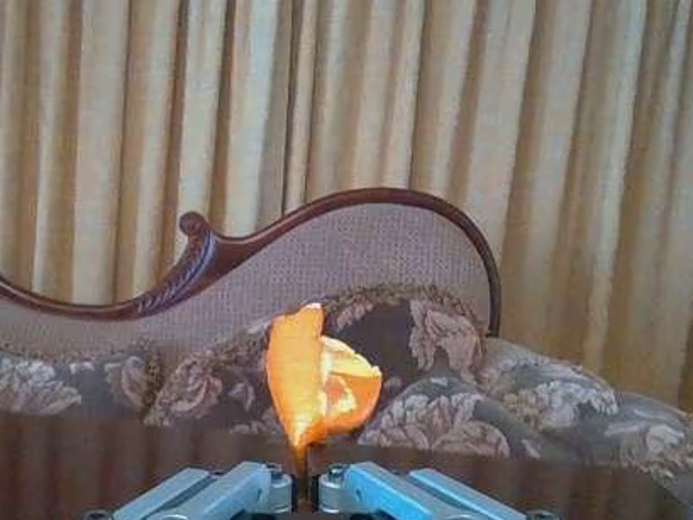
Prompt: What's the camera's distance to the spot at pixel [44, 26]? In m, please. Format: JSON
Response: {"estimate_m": 2.09}

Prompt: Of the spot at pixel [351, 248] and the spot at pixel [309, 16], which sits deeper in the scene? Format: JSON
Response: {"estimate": "spot at pixel [309, 16]"}

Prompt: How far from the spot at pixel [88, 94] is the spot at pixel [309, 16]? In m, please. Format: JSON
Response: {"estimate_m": 0.76}

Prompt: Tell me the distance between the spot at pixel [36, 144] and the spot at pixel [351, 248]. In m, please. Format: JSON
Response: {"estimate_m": 1.18}

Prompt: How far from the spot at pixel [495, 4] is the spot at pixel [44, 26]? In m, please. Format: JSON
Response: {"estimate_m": 1.47}

